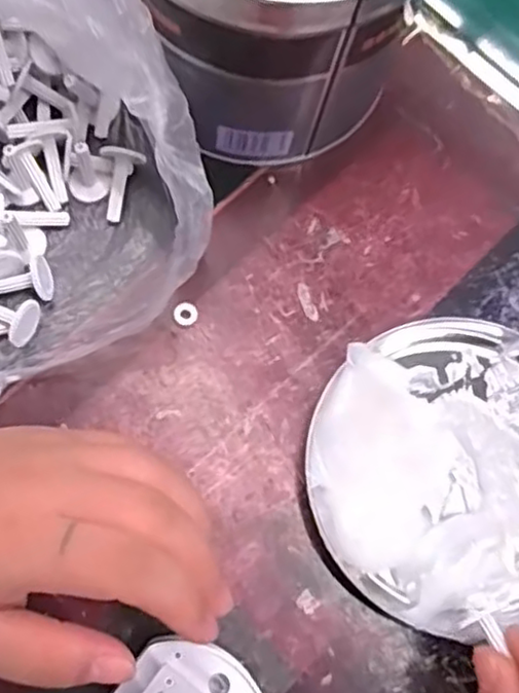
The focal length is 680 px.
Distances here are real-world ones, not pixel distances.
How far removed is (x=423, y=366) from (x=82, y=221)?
168mm

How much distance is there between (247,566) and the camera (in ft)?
0.92

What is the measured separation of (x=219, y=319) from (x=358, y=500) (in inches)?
3.86

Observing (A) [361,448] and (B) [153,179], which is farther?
(B) [153,179]

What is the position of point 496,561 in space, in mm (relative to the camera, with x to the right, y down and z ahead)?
(96, 89, 290)

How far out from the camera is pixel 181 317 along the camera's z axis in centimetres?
30.2

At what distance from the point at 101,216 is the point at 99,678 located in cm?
19.8

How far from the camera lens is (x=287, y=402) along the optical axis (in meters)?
0.30

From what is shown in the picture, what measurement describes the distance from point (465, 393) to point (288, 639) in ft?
0.43

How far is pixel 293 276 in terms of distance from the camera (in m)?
0.32

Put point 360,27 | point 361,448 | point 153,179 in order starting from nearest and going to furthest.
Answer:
point 360,27
point 361,448
point 153,179

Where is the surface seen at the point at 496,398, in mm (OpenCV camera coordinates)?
(103, 24, 314)

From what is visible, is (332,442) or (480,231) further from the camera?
(480,231)

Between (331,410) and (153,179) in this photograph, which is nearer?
(331,410)

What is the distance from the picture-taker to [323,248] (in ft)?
1.06

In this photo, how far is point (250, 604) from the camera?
0.905 ft

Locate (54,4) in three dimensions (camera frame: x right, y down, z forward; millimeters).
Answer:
(-70, -115, 228)

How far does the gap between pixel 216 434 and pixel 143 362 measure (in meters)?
0.05

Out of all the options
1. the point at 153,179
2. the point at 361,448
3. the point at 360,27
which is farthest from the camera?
the point at 153,179

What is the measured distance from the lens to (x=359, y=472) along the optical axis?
0.28 m

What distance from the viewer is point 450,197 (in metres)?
0.34

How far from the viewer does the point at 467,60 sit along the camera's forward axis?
363 mm

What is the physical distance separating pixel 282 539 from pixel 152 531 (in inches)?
3.93
